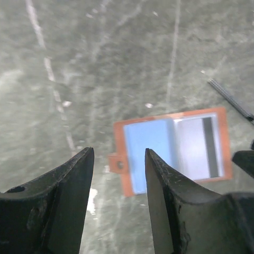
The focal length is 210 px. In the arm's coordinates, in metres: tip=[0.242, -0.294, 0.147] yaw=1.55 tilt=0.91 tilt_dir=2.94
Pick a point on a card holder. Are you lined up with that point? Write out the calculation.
Card holder: at (171, 147)
Where the gripper would land if it went straight down: (108, 143)
Gap right in the picture ≈ 0.086 m
Gap up in the picture ≈ -0.006 m
Picture right, in the arm's axes = (cos(yaw), sin(yaw)) = (cos(1.55), sin(1.55)) = (0.021, 1.000)
Picture up, in the arm's axes = (-sin(yaw), cos(yaw)) = (-1.000, 0.021)
Move = gap right * picture right + gap up * picture up = 0.086 * (0.021, 1.000) + (-0.006) * (-1.000, 0.021) = (0.008, 0.086) m
New position = tip + move = (0.242, -0.294) + (0.008, 0.086) = (0.250, -0.208) m
Length of the move = sqrt(0.008^2 + 0.086^2) = 0.086 m
Lined up (within 0.02 m)? 0.086 >= 0.02, so no
